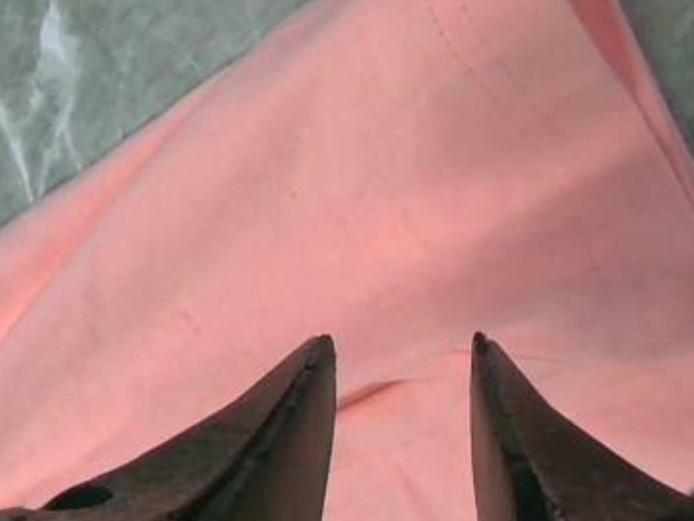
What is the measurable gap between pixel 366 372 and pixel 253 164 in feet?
0.210

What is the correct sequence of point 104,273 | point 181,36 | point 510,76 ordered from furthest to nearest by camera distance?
1. point 104,273
2. point 181,36
3. point 510,76

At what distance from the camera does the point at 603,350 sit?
0.617ft

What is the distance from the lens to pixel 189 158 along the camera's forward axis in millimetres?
204

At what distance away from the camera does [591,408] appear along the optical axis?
7.80 inches

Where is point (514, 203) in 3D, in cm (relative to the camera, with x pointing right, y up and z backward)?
(4.0, 1.3, -18.3)

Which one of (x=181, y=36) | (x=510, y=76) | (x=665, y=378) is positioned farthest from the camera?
(x=181, y=36)

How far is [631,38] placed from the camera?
0.168 m

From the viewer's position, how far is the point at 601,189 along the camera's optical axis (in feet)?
0.573

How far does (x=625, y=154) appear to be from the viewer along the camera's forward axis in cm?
17.0

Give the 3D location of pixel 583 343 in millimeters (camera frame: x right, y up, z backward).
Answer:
(58, -20, -188)

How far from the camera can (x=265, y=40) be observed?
0.197 metres

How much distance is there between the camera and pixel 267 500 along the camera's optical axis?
0.097 meters

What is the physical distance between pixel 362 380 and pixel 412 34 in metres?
0.095

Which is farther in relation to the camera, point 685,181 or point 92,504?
point 685,181

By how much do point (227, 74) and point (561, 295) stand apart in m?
0.101

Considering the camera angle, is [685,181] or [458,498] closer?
[685,181]

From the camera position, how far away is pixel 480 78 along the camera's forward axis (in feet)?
0.549

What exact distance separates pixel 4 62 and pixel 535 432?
20.0 centimetres

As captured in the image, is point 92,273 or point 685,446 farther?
point 92,273

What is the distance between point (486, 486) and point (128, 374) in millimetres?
156

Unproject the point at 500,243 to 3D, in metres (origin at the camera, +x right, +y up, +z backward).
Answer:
(0.037, 0.004, -0.188)

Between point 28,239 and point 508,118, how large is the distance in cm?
15.3
